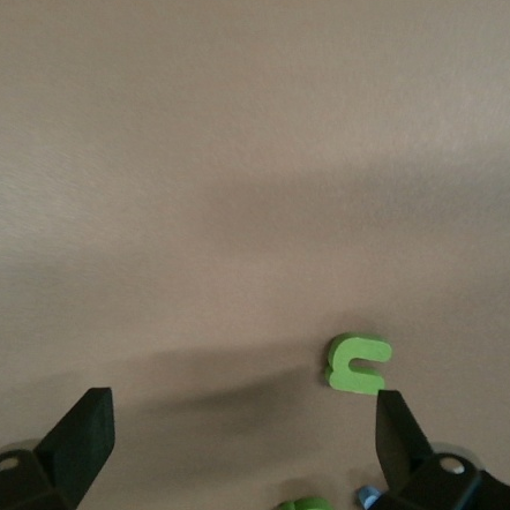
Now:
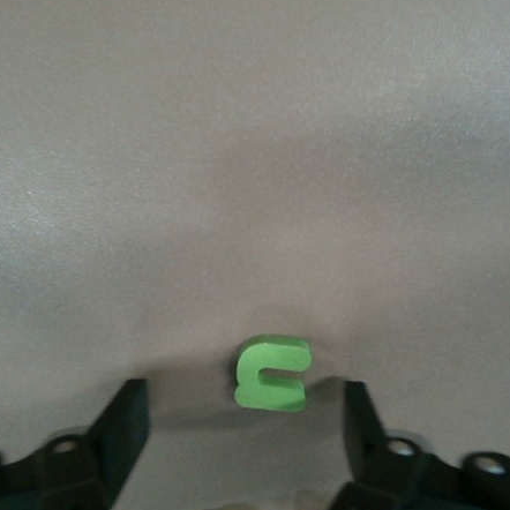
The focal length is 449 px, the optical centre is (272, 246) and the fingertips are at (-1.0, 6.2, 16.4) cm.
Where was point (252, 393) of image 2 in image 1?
[344, 379]
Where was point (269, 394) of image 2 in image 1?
[358, 379]
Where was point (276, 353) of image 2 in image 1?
[365, 346]
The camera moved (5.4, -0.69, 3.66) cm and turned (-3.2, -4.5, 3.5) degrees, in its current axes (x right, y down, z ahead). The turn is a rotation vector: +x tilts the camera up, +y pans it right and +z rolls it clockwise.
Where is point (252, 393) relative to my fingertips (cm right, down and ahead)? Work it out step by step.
Match in image 1: (344, 379)
Lens distortion: small
Without the rotation = (344, 379) rotated by (3.2, 4.5, -3.5) degrees = (387, 348)
Shift in x = 387 - 252 = 135 px
Pixels from centre = 387 - 272 = 115 px
Depth = (focal length · move right - pixels from centre · move ahead) / shift = (449 · 5.4 - 115 · 3.66) / 135 = (2424.6 - 420.9) / 135 = 2003.7 / 135 = 14.8 cm
Right of the camera = (x - centre x) · depth / focal length = (252 - 272) · 14.8 / 449 = -0.7 cm
Down from the camera = (y - centre y) · depth / focal length = (393 - 246) · 14.8 / 449 = 4.8 cm
Offset = (right, down, depth) - fingertips = (-0.7, 4.8, 14.8) - (-1.0, 6.2, 16.4) = (0.3, -1.4, -1.6) cm
Between the fingers? maybe
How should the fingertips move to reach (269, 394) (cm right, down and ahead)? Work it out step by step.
Match in image 1: (358, 379)
Lens distortion: small
Without the rotation = (358, 379) rotated by (3.2, 4.5, -3.5) degrees = (401, 348)
Shift in x = 401 - 269 = 132 px
Pixels from centre = 401 - 272 = 129 px
Depth = (focal length · move right - pixels from centre · move ahead) / shift = (449 · 5.4 - 129 · 3.66) / 132 = (2424.6 - 472.14) / 132 = 1952.46 / 132 = 14.8 cm
Right of the camera = (x - centre x) · depth / focal length = (269 - 272) · 14.8 / 449 = -0.1 cm
Down from the camera = (y - centre y) · depth / focal length = (394 - 246) · 14.8 / 449 = 4.9 cm
Offset = (right, down, depth) - fingertips = (-0.1, 4.9, 14.8) - (-1.0, 6.2, 16.4) = (0.9, -1.3, -1.6) cm
Between the fingers? maybe
